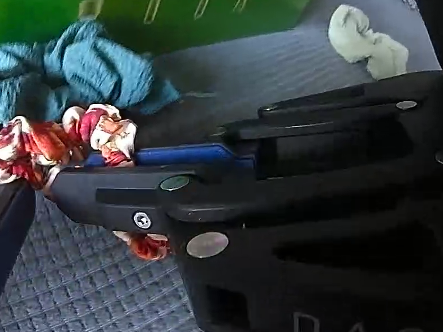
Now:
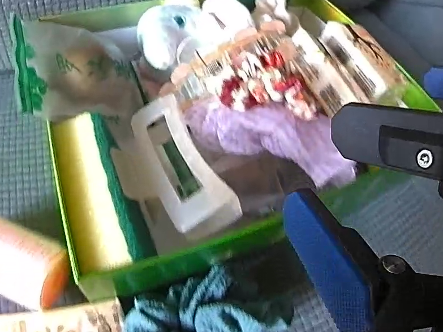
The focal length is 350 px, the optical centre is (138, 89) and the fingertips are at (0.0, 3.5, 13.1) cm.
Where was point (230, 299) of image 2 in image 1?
[103, 38]
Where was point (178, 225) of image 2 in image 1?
out of view
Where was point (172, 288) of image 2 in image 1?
[37, 43]
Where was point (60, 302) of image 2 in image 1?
out of view
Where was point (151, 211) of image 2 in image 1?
out of view
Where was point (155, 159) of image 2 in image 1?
out of view
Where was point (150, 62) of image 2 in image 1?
out of view
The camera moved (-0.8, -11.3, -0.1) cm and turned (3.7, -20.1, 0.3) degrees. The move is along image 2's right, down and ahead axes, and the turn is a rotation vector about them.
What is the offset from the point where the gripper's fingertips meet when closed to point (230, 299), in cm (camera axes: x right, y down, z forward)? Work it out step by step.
In image 1: (103, 38)
Lens distortion: too large to triangulate
Estimated depth ≈ 14.8 cm
Right of the camera ≈ 4.6 cm
Down from the camera ≈ 10.5 cm
Offset = (right, down, depth) − fingertips = (4.6, 10.5, 14.8) − (0.0, 3.5, 13.1) = (4.6, 7.0, 1.7) cm
If I closed now, would that point be between the fingertips? no
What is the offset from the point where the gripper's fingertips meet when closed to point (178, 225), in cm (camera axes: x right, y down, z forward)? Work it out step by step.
In image 1: out of view, so can't triangulate
Estimated depth ≈ 15.2 cm
Right of the camera ≈ 1.8 cm
Down from the camera ≈ 6.3 cm
Offset = (right, down, depth) − fingertips = (1.8, 6.3, 15.2) − (0.0, 3.5, 13.1) = (1.8, 2.8, 2.1) cm
If I closed now, would that point be between the fingertips? no
